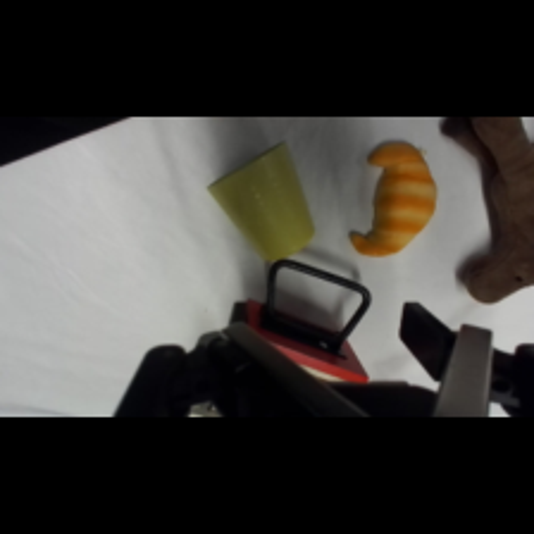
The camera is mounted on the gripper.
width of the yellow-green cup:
6.2 centimeters
